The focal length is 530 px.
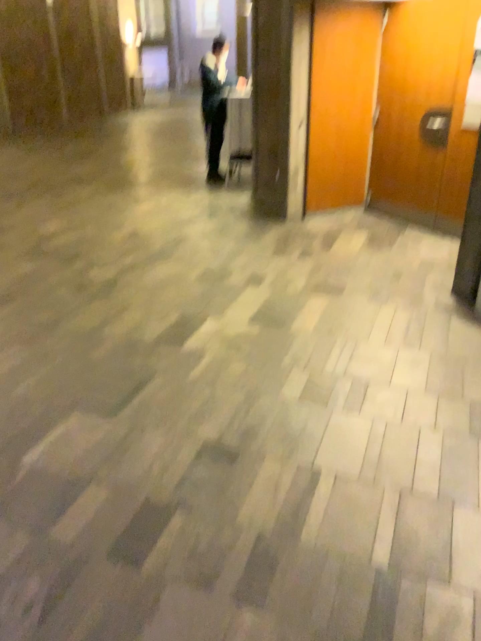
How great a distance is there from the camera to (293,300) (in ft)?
13.8

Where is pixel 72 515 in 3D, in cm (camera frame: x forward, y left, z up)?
(216, 68, -82)

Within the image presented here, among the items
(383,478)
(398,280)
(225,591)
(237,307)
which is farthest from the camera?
(398,280)

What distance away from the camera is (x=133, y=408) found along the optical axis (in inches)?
113

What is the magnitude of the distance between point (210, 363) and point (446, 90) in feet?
11.6

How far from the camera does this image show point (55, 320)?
12.9ft

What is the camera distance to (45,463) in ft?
8.10

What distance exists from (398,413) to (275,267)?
7.66 feet

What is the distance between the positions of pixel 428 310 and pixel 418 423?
5.02 ft

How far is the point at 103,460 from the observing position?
2.47 meters

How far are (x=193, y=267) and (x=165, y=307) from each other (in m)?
0.92

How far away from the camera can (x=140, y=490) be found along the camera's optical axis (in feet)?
7.53

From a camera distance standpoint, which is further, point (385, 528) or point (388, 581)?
point (385, 528)

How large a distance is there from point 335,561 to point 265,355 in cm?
159

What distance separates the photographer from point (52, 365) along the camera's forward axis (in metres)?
3.32

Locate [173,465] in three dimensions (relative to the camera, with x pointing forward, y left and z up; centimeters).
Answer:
(244, 31, -70)

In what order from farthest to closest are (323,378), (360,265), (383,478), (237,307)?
(360,265), (237,307), (323,378), (383,478)

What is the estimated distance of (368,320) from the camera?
12.7ft

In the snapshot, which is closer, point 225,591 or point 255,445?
point 225,591

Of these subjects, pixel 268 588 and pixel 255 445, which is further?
pixel 255 445

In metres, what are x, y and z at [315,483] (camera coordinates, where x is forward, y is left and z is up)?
(2.32, -0.33, -0.74)

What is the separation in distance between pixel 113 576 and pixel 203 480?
57 centimetres

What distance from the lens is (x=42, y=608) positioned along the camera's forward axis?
5.83ft
